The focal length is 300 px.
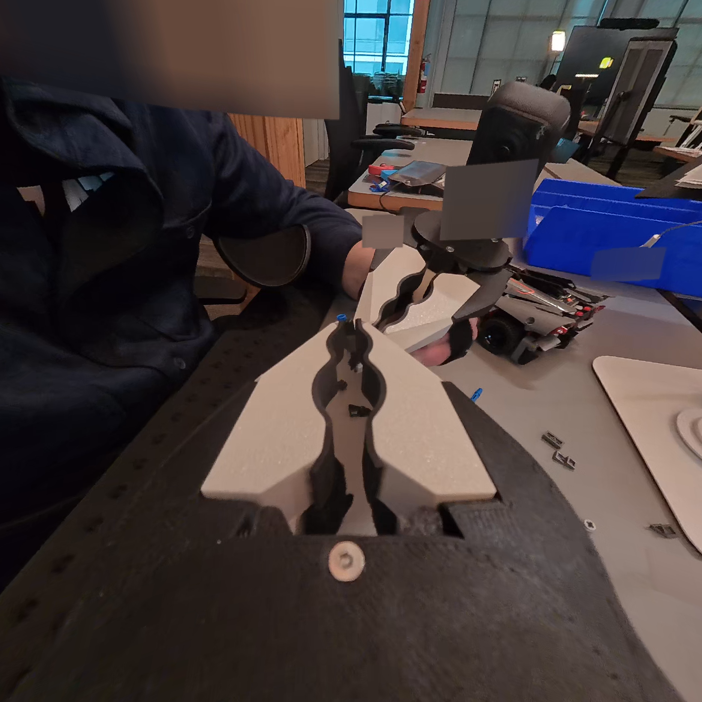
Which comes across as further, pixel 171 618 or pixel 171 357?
pixel 171 357

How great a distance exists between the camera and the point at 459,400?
8.7cm

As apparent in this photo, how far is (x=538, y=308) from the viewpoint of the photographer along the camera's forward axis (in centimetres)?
32.3

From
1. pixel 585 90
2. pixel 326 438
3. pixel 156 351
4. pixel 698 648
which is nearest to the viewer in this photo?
pixel 326 438

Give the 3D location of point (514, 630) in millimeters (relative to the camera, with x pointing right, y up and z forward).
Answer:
(23, -39, 42)

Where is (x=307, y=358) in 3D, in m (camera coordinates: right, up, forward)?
(-0.015, -0.003, 0.105)

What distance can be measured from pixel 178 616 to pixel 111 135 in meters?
0.26

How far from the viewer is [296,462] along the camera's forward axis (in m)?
0.07

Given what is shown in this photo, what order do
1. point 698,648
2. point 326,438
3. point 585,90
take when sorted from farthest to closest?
1. point 585,90
2. point 698,648
3. point 326,438

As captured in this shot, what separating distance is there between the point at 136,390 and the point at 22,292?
0.09 metres

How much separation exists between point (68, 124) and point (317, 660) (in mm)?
267

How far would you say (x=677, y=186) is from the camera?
0.34m

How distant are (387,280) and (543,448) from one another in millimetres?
215

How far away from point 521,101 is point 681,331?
0.45m

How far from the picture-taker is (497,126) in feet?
0.56

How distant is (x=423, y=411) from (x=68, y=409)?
231mm

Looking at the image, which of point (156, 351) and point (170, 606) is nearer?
point (170, 606)

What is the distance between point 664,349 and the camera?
38.1cm

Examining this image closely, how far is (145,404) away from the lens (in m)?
0.25

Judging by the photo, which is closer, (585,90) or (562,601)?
(562,601)

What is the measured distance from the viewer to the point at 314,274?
42.5 cm

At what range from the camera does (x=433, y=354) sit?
0.690 feet

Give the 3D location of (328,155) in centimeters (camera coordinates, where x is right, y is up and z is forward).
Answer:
(-35.0, 301.2, 467.6)
